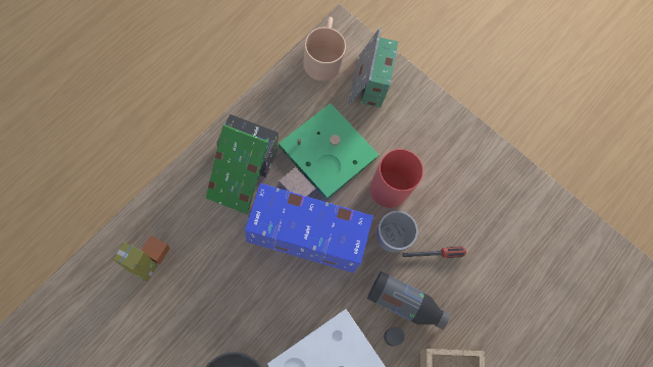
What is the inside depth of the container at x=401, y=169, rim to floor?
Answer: around 11 cm
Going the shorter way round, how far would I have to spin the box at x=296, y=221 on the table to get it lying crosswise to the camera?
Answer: around 15 deg
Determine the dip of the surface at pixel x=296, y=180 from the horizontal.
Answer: around 0 deg
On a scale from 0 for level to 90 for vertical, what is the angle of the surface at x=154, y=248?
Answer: around 0 deg
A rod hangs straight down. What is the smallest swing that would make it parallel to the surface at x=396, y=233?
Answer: around 89 deg
